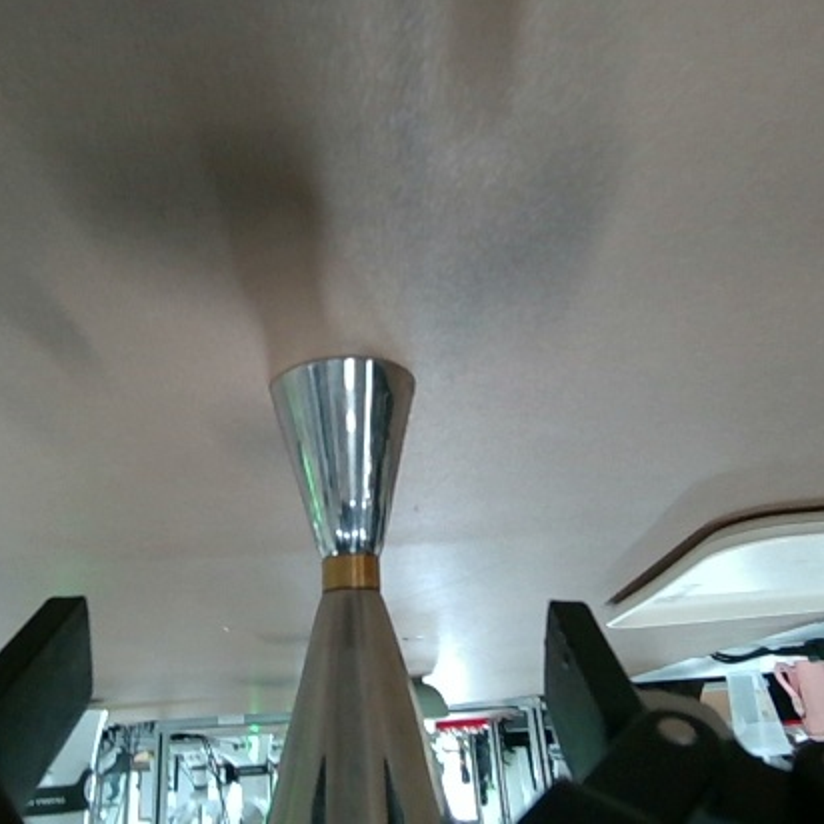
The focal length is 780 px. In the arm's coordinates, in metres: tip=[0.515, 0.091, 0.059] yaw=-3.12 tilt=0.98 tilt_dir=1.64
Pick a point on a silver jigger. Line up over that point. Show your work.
Silver jigger: pixel (357, 765)
Spot straight below the gripper: (317, 645)
Offset right in the picture ≈ 0.006 m
Offset up in the picture ≈ -0.003 m
Picture right, in the arm's axes = (cos(yaw), sin(yaw)) = (cos(-3.12), sin(-3.12)) = (-1.000, -0.022)
Picture up, in the arm's axes = (-sin(yaw), cos(yaw)) = (0.022, -1.000)
Move = offset right × picture right + offset up × picture up = 0.006 × (-1.000, -0.022) + (-0.003) × (0.022, -1.000) = (-0.006, 0.003) m
Goal = tip + move = (0.515, 0.091) + (-0.006, 0.003) = (0.509, 0.094) m
Length of the move = √((-0.006)² + 0.003²) = 0.007 m
Lined up before the move (within 0.02 m)? 0.007 < 0.02, so yes
